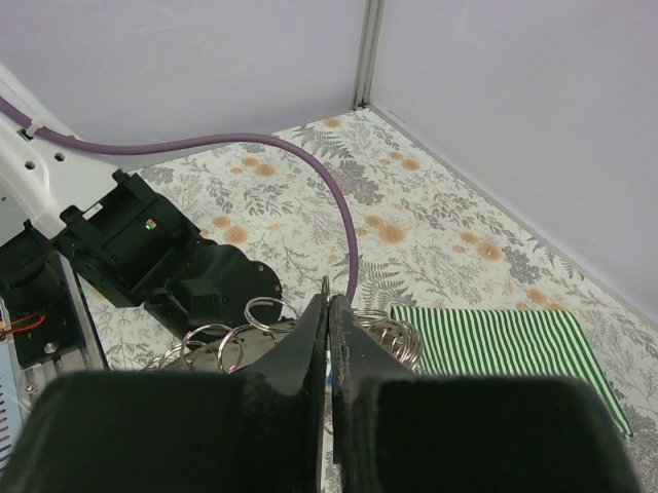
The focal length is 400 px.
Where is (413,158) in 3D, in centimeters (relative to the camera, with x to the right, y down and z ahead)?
(17.5, -19.9, 86.5)

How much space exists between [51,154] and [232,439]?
0.308 metres

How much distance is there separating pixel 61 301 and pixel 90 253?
32.7cm

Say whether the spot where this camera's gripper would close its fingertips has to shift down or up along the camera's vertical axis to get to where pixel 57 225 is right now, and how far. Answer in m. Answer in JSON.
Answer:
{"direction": "up", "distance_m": 0.036}

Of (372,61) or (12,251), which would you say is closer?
(12,251)

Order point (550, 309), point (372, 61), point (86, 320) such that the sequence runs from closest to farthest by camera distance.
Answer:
point (86, 320)
point (550, 309)
point (372, 61)

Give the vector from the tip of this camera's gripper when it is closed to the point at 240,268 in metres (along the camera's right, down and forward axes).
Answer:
(-0.065, -0.006, 0.136)

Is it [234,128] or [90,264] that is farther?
[234,128]

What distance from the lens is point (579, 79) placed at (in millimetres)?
607

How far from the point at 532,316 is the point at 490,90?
418mm

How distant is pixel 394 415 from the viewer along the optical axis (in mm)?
32

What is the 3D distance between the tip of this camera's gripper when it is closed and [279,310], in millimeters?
165

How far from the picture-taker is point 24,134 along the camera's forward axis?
0.260 metres

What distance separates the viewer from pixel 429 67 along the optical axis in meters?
0.834

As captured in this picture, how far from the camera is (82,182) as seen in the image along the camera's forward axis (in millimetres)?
278

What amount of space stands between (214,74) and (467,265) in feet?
1.971

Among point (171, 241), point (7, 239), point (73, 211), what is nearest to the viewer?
point (73, 211)

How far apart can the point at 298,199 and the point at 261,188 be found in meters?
0.075

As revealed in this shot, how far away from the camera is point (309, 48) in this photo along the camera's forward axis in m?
0.870

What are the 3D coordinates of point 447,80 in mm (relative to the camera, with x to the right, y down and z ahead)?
(232, -344, 807)

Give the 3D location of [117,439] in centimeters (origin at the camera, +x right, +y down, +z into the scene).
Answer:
(-1.7, 1.5, 3.1)

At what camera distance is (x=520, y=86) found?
686 millimetres

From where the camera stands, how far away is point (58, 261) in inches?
22.25

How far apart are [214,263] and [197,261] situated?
26mm

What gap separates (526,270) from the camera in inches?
26.59

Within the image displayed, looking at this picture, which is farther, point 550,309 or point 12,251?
point 550,309

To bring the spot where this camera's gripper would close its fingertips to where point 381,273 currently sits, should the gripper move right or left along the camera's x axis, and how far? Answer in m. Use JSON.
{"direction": "right", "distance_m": 0.079}
